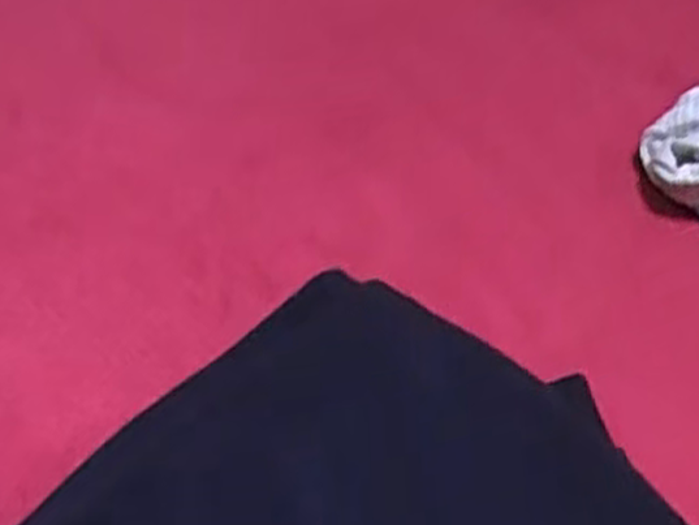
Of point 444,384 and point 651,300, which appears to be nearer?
point 444,384

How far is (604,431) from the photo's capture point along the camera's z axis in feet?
1.505

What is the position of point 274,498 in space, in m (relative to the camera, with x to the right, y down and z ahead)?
(-0.029, 0.091, 0.403)

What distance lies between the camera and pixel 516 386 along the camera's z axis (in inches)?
17.45

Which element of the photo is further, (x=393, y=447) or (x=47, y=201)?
(x=47, y=201)

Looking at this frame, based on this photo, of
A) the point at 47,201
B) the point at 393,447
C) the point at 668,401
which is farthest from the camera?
the point at 47,201

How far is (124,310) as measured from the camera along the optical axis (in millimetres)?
491

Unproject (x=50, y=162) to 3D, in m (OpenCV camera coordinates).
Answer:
(-0.159, -0.053, 0.556)

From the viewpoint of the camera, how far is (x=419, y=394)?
42.2 cm

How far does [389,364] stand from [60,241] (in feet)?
0.620

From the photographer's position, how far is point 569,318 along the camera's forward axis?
485mm

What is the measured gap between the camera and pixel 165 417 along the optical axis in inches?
16.64

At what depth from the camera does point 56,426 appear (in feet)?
1.525

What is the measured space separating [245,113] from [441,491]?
0.256 metres

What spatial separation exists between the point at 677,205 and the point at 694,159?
0.027 meters

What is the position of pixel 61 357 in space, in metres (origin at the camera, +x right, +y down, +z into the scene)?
(-0.131, 0.043, 0.477)

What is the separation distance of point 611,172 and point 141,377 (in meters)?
0.270

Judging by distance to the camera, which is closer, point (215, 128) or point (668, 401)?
point (668, 401)

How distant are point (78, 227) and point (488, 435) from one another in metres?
0.232

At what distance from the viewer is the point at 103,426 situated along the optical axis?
0.470 meters

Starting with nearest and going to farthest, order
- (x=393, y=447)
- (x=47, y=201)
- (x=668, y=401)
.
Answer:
(x=393, y=447) < (x=668, y=401) < (x=47, y=201)

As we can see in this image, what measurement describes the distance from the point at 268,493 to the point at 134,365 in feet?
0.361

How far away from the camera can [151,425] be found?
0.421 m
